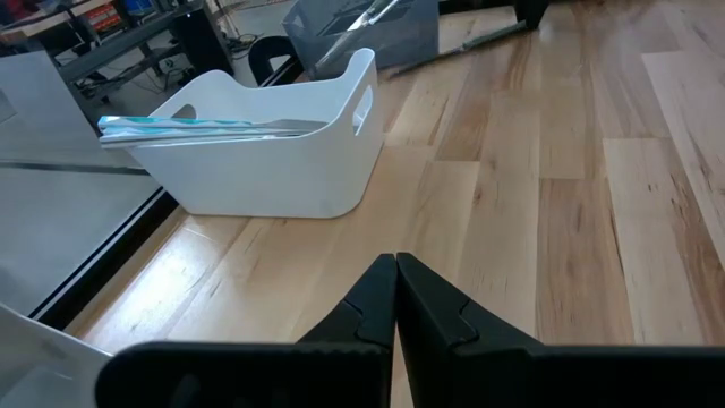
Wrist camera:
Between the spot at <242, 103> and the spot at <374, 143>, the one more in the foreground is the spot at <374, 143>.
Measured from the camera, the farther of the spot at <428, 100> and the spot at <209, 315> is the spot at <428, 100>.
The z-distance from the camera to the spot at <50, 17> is 2.74 m.
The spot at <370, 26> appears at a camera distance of 0.45 m.
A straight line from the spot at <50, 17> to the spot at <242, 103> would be 3.51 m long.
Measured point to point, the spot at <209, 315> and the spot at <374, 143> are 0.19 m apart.
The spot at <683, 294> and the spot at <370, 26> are 0.40 m apart.
